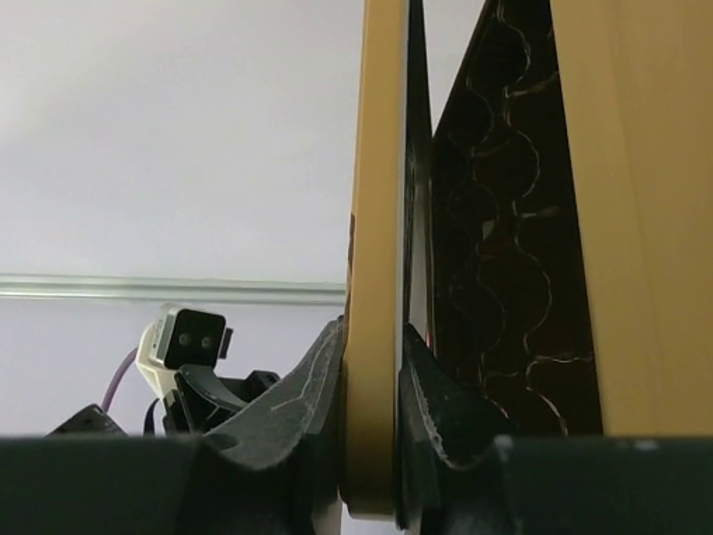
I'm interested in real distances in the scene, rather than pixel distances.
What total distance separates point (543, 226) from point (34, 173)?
52.1 centimetres

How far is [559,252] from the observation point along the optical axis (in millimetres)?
161

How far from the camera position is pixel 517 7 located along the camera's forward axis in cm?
18.8

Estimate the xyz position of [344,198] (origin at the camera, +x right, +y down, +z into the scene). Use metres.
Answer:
(-0.012, -0.071, 0.564)

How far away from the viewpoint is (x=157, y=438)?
35 mm

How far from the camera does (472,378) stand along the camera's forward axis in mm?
232

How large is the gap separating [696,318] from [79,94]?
1.409 ft

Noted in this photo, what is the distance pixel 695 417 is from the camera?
108 millimetres

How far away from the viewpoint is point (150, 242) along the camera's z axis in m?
0.689

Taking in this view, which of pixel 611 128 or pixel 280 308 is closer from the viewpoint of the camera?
pixel 611 128

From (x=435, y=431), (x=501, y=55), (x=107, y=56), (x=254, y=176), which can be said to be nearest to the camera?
(x=435, y=431)

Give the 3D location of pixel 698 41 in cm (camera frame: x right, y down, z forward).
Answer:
(8.8, -5.8, 13.5)

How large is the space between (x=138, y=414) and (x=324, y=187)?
478 millimetres

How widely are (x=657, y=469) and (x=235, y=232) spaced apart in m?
0.644

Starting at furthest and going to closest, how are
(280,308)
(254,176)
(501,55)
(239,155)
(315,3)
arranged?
(280,308) > (254,176) > (239,155) > (315,3) > (501,55)

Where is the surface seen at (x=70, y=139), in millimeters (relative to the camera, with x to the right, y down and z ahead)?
(-242, -108, 470)

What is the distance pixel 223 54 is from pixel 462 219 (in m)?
0.207

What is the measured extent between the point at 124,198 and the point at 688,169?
1.825ft

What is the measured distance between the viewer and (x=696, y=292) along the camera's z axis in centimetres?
11.5

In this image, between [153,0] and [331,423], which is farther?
[153,0]

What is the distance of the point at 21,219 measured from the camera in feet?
2.068

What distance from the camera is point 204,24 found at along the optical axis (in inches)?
13.31

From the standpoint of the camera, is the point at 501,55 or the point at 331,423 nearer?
the point at 331,423
